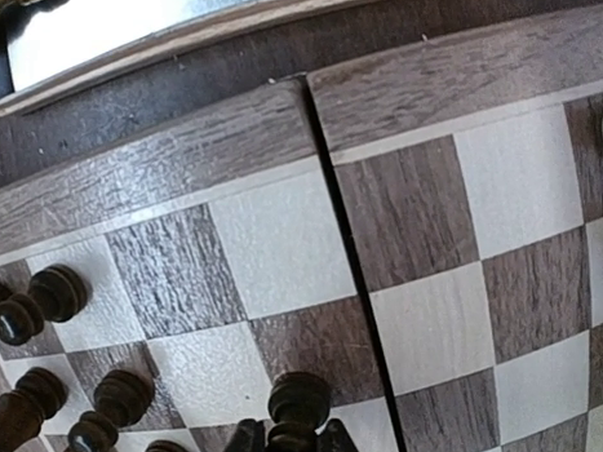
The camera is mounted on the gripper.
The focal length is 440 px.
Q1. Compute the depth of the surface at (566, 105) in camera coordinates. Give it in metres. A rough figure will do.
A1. 0.09 m.

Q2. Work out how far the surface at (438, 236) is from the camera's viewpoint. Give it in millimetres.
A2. 98 mm.

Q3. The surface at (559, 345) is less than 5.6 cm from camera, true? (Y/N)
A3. N.

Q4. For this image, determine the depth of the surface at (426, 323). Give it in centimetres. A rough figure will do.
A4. 10 cm.

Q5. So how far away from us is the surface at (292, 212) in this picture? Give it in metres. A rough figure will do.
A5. 0.10 m.

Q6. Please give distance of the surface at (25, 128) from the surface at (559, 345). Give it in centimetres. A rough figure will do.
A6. 18 cm.

